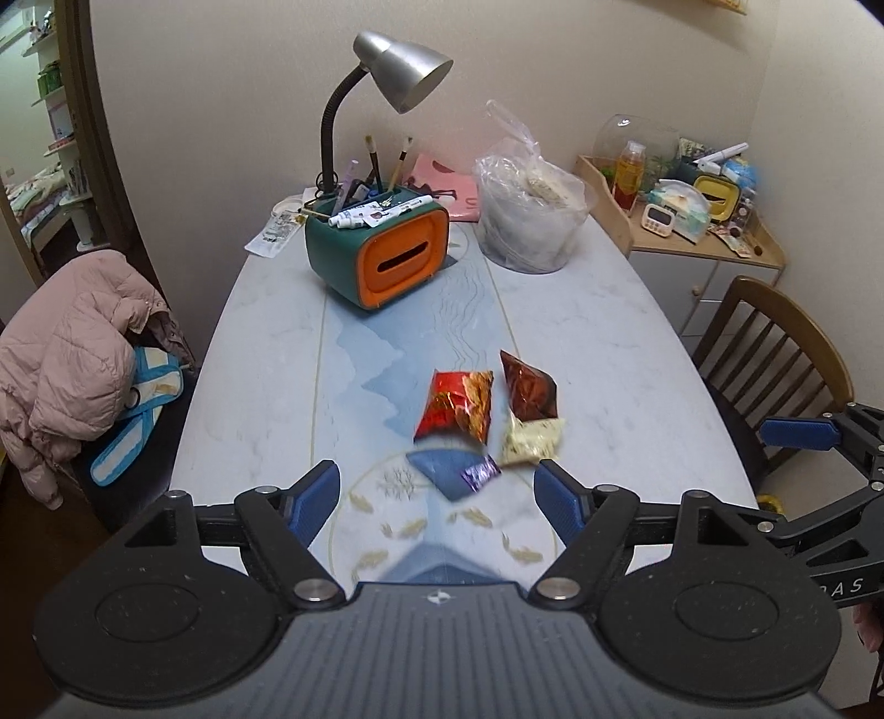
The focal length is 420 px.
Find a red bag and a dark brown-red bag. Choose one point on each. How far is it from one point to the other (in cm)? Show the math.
Red bag: at (456, 407), depth ≈ 47.2 cm
Dark brown-red bag: at (528, 390), depth ≈ 49.1 cm
Offset across the image ≈ 8.9 cm
Depth offset = 49.1 - 47.2 = 1.9 cm
Total distance = √(offset across the image² + depth offset²) = √(8.9² + 1.9²) = 9.1 cm
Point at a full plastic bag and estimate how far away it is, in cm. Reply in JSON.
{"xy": [528, 222], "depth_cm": 67.0}
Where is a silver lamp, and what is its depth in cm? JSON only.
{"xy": [404, 72], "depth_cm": 55.8}
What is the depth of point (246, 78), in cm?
71.6
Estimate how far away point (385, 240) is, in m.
0.57
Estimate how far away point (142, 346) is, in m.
0.88
